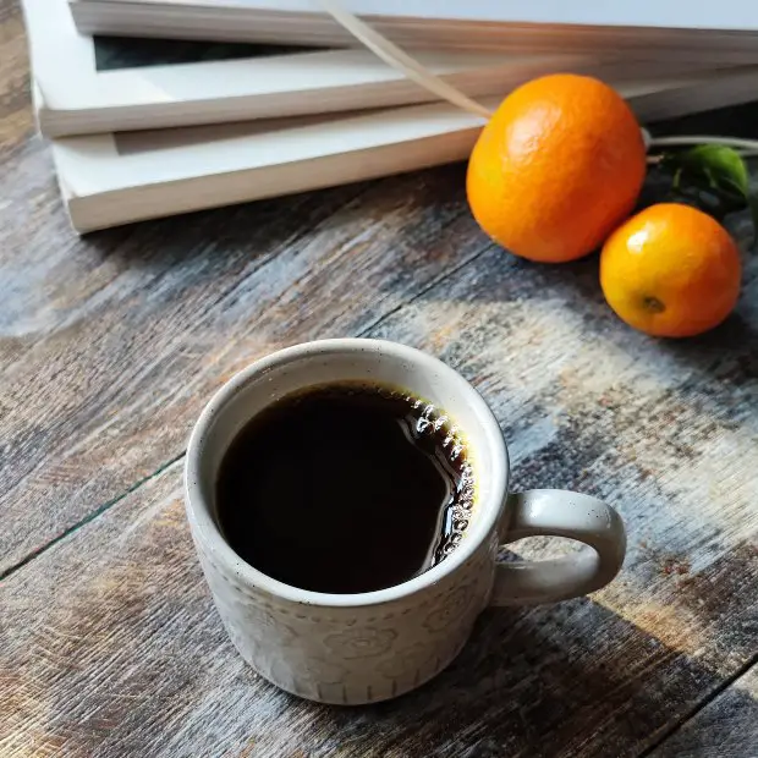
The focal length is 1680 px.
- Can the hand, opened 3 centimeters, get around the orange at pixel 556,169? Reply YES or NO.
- NO
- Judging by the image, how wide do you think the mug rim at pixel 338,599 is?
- 8.4 centimeters
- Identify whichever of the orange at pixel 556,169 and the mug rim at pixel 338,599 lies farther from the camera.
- The orange
